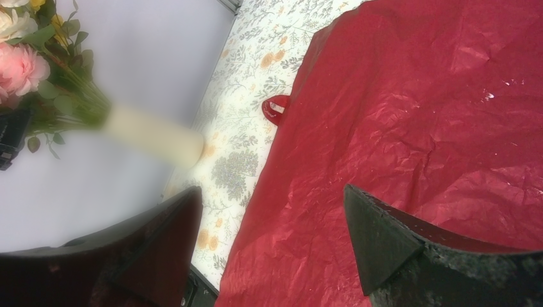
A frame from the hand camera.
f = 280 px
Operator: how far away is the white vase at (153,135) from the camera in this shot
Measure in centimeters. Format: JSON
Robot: {"result_cm": 60.0}
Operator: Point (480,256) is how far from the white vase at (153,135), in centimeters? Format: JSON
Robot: {"result_cm": 63.0}
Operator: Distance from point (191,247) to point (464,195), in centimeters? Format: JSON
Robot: {"result_cm": 26.3}
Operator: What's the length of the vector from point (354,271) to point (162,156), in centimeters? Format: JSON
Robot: {"result_cm": 48.9}
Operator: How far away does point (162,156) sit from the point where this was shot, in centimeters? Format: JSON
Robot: {"result_cm": 63.4}
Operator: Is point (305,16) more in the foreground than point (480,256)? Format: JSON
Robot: {"result": false}
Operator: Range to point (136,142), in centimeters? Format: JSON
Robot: {"result_cm": 58.8}
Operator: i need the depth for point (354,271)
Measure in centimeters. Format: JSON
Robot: {"result_cm": 31.9}
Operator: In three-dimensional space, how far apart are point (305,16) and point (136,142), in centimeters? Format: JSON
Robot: {"result_cm": 44.2}
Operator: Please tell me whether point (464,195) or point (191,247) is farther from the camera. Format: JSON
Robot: {"result": "point (464,195)"}
